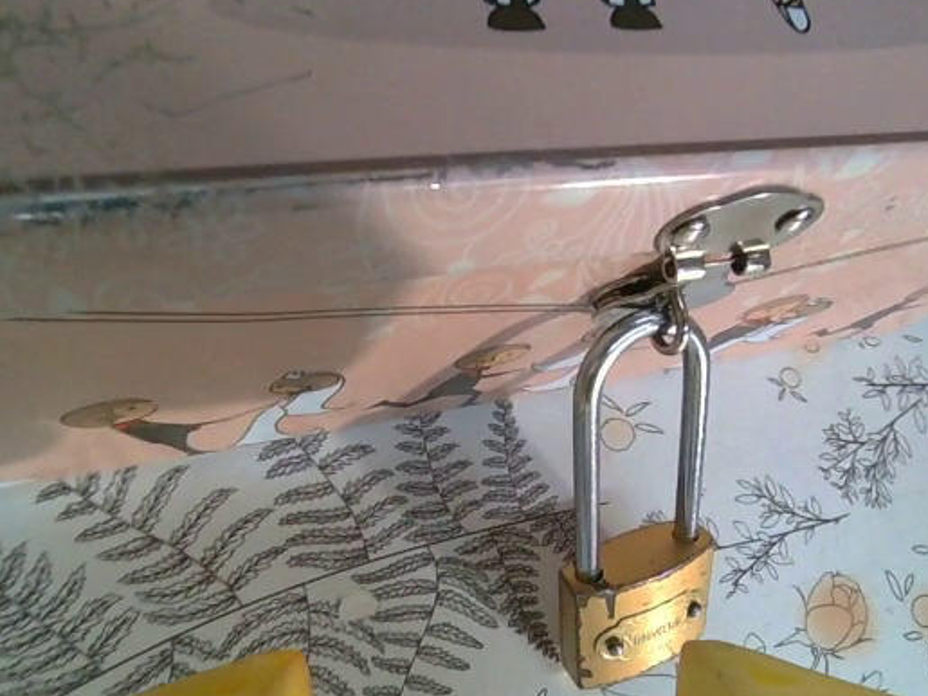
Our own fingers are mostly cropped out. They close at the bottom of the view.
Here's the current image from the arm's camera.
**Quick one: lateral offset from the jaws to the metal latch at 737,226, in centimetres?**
3.0cm right, more or less.

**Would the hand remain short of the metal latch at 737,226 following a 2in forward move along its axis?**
No.

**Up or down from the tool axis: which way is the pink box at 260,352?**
Move up.

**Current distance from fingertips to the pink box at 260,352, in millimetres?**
Estimated at 54mm.

